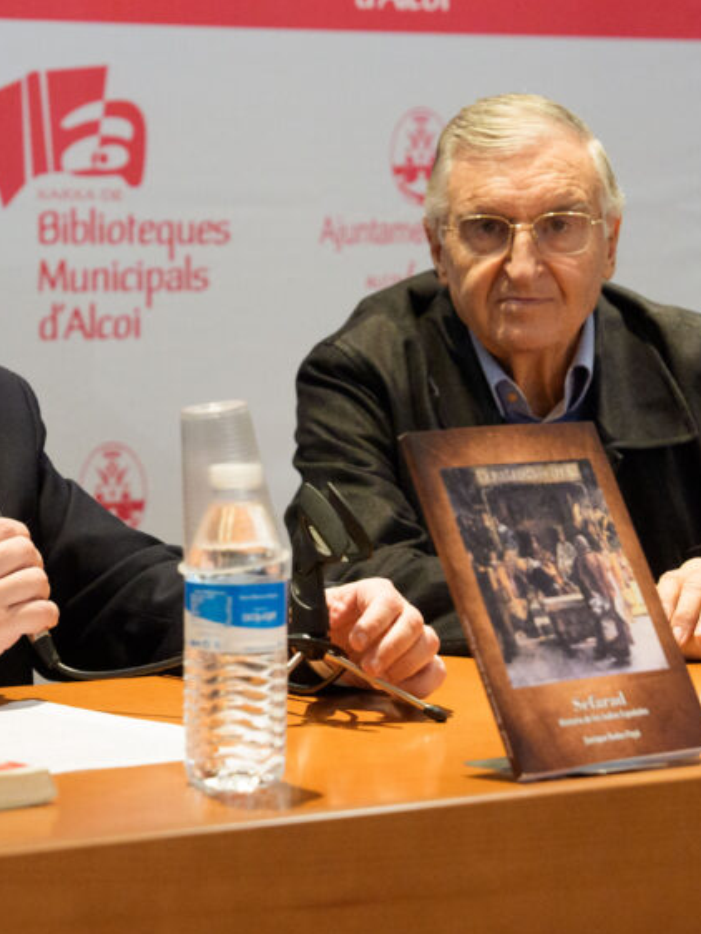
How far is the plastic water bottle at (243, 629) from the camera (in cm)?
148.3
